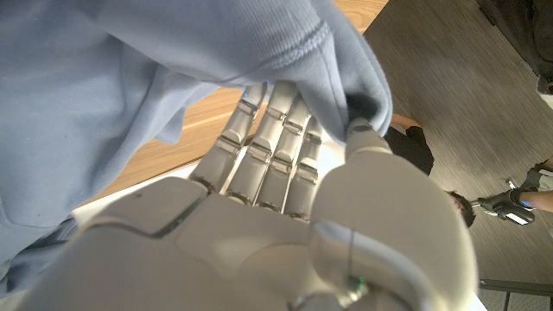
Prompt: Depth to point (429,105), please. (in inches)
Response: 49

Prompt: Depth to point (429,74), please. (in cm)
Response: 118

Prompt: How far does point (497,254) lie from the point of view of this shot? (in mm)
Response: 1343

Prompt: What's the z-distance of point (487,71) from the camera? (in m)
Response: 1.03

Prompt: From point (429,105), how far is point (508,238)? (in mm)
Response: 970

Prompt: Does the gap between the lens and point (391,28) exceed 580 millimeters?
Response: yes

